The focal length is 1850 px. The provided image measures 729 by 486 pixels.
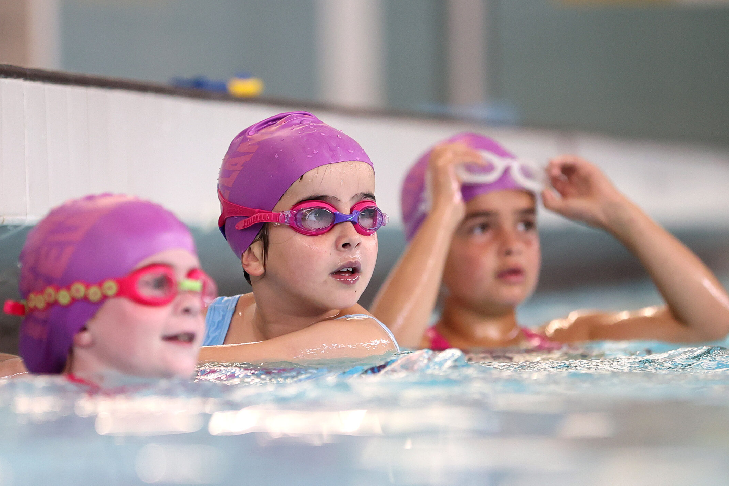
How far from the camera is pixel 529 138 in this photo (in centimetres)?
1258

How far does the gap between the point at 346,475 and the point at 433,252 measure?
345 cm

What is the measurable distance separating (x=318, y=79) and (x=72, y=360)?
859 inches

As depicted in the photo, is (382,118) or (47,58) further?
(47,58)

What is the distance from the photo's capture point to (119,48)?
2088 centimetres

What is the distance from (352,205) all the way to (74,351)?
1.27 m

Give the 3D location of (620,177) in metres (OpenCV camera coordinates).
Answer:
(2.09, -0.53, 15.10)

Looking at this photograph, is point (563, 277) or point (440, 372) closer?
point (440, 372)

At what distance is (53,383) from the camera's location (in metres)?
3.55

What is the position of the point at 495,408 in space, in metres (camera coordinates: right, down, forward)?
(0.22, 0.28, 3.10)

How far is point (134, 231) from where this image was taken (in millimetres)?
3711

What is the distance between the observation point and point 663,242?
6.59 metres

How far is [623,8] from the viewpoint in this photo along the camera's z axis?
31302 mm

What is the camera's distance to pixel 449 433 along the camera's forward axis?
9.37ft

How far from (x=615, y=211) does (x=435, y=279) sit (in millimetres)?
1054

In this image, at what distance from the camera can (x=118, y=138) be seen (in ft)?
21.3

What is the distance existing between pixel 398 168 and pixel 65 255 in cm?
627

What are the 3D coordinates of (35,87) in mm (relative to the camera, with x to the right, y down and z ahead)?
(-999, -471, 5602)

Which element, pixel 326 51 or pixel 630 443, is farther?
pixel 326 51

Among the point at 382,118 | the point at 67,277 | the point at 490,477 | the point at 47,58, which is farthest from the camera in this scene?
the point at 47,58

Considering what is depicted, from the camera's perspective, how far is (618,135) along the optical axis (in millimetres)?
15461

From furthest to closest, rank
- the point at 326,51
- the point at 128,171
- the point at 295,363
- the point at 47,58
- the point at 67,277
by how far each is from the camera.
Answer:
the point at 326,51 > the point at 47,58 > the point at 128,171 > the point at 295,363 > the point at 67,277

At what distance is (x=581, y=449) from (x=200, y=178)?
492cm
